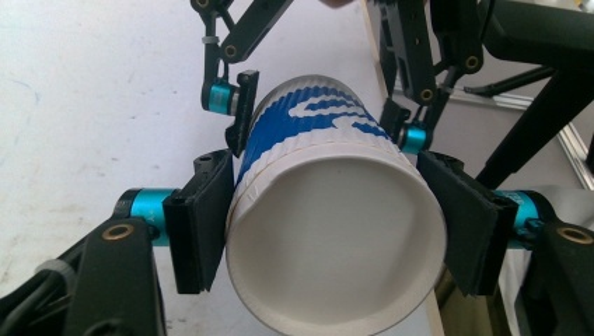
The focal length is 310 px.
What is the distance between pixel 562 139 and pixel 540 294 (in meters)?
1.584

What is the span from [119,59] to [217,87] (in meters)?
0.209

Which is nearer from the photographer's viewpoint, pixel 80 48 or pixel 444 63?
pixel 444 63

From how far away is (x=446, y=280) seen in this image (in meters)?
0.300

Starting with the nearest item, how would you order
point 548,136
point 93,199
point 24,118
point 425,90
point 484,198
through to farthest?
point 484,198 → point 425,90 → point 93,199 → point 24,118 → point 548,136

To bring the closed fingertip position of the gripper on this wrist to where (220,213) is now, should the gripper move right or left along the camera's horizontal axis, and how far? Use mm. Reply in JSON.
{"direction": "left", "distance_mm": 32}

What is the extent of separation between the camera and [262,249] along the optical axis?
0.262ft

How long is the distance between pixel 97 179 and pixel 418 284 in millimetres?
227

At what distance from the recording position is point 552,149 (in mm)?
1223

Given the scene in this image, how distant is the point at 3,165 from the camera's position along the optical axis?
218mm

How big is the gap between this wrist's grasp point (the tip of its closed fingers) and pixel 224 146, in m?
0.154

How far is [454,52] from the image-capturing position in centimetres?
13.1

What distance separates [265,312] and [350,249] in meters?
0.031

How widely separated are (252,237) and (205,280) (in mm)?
17

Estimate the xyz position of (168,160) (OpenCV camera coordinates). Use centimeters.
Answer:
(-10.0, -0.6, 23.5)

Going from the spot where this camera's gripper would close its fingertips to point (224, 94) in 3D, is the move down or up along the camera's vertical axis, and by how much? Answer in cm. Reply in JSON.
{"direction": "up", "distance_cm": 4.2}

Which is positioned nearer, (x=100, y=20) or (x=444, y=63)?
(x=444, y=63)

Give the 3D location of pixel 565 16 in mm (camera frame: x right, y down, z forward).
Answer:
(273, -155, 309)

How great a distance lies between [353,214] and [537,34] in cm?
33.4

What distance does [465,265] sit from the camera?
0.248 feet

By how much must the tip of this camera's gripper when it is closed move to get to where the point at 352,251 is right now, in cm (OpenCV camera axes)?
(0.5, 1.5, -3.2)

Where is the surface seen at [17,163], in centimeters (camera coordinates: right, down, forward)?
(-20.5, -0.3, 22.1)

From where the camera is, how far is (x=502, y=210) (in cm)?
6.6

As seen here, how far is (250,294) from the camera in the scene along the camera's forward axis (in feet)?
0.279

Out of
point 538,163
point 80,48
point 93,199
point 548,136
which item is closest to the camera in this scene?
point 93,199

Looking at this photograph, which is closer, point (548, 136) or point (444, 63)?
point (444, 63)

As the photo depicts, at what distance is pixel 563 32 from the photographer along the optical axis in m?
0.296
